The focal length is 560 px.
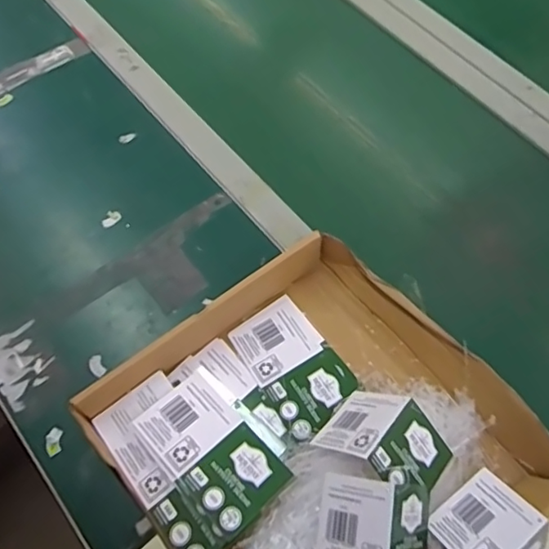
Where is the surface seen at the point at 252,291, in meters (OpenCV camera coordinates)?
(-0.020, 0.016, 0.531)

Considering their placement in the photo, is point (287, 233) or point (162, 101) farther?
point (162, 101)

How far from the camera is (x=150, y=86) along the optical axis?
718 millimetres

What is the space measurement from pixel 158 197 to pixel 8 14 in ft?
1.25

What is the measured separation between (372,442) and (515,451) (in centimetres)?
14.0

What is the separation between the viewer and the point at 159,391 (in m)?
0.51

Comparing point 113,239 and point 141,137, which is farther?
point 141,137

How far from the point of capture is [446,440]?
18.38 inches

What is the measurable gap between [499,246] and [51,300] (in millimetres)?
523

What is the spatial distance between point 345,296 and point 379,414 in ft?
0.48

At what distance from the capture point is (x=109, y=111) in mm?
692

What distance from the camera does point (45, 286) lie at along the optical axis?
57.8 cm

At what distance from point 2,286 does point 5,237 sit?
0.06 meters

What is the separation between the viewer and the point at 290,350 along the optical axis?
1.757ft

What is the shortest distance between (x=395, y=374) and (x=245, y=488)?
6.65 inches

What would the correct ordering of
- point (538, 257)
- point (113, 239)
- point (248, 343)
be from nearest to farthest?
point (248, 343)
point (113, 239)
point (538, 257)

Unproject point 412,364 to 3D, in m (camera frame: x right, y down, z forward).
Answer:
(0.131, 0.086, 0.524)

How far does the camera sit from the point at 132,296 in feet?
1.88

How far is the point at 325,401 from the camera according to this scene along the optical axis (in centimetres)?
50.8

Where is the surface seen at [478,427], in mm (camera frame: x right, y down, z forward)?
(178, 133, 477)

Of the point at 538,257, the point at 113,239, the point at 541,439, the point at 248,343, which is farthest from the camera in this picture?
the point at 538,257

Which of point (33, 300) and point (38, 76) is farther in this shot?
point (38, 76)

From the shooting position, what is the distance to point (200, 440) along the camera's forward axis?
1.558 ft
